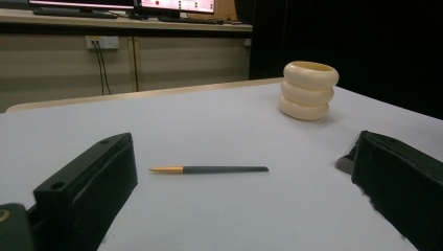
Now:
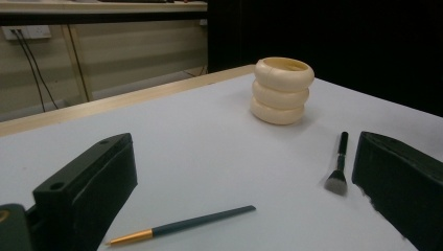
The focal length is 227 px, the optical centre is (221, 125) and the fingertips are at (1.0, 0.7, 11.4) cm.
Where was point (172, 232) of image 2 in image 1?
[197, 173]
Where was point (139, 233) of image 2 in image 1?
[174, 167]
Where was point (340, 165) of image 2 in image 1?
[353, 152]
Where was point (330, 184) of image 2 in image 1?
[340, 163]
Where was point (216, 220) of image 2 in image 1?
[234, 172]
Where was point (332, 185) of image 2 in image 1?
[341, 164]
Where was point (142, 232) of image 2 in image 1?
[176, 167]
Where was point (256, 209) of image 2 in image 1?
[269, 171]
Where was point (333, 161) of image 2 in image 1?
[348, 151]
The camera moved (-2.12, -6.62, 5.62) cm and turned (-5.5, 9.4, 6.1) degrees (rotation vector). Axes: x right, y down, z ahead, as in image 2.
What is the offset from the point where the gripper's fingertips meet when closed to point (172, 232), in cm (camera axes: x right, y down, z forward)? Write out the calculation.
In image 1: (197, 173)
Lens distortion: small
With the camera's turn undone = (197, 173) rotated by (5.5, -9.4, -6.1) degrees = (163, 156)
Shift in y = 156 - 232 = -76 px
Pixels from centre = 156 - 125 = 31 px
Depth = (focal length · move down - pixels from centre · move ahead) / shift = (227 · (-6.62) - 31 · 5.62) / (-76) = (-1502.74 - 174.22) / (-76) = -1676.96 / (-76) = 22.1 cm
Right of the camera = (x - centre x) · depth / focal length = (172 - 221) · 22.1 / 227 = -4.8 cm
Down from the camera = (y - centre y) · depth / focal length = (232 - 125) · 22.1 / 227 = 10.4 cm
Offset = (right, down, depth) - fingertips = (-4.8, 10.4, 22.1) - (1.0, 0.7, 11.4) = (-5.8, 9.7, 10.7) cm
Between the fingers? no
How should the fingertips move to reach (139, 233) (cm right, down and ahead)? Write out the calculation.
In image 1: (174, 167)
Lens distortion: small
With the camera's turn undone = (174, 167) rotated by (5.5, -9.4, -6.1) degrees = (138, 153)
Shift in y = 153 - 233 = -80 px
Pixels from centre = 153 - 125 = 28 px
Depth = (focal length · move down - pixels from centre · move ahead) / shift = (227 · (-6.62) - 28 · 5.62) / (-80) = (-1502.74 - 157.36) / (-80) = -1660.1 / (-80) = 20.8 cm
Right of the camera = (x - centre x) · depth / focal length = (139 - 221) · 20.8 / 227 = -7.5 cm
Down from the camera = (y - centre y) · depth / focal length = (233 - 125) · 20.8 / 227 = 9.9 cm
Offset = (right, down, depth) - fingertips = (-7.5, 9.9, 20.8) - (1.0, 0.7, 11.4) = (-8.5, 9.2, 9.4) cm
Between the fingers? no
